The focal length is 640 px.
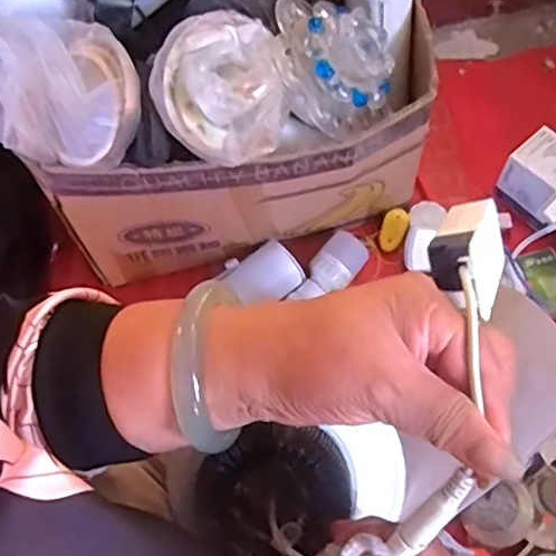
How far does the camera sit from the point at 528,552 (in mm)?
706

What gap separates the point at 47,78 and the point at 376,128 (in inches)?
12.63

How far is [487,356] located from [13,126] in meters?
0.512

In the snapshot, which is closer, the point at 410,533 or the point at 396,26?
the point at 410,533

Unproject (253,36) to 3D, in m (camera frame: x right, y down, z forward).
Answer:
(-0.022, -0.227, 0.606)

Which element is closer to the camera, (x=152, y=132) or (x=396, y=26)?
(x=152, y=132)

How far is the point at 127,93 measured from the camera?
59.2 cm

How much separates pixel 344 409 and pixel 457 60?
91.1 centimetres

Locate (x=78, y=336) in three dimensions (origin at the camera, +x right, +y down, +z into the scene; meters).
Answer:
(-0.095, 0.028, 0.307)

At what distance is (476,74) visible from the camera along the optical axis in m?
1.006

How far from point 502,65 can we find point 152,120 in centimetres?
65.3

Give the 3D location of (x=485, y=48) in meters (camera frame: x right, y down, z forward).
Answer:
(0.330, -0.365, 1.019)

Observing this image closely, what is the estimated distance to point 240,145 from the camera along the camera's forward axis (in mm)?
628

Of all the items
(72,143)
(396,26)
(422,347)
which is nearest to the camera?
(422,347)

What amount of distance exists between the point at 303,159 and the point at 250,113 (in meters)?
0.073

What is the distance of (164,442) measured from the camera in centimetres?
29.1

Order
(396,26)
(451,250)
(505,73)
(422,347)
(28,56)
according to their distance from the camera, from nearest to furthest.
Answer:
(422,347)
(451,250)
(28,56)
(396,26)
(505,73)

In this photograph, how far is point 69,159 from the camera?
0.642 m

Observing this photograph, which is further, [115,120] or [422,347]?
[115,120]

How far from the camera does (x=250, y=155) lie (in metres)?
0.633

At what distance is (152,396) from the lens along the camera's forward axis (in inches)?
10.63

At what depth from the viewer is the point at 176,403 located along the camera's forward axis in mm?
267
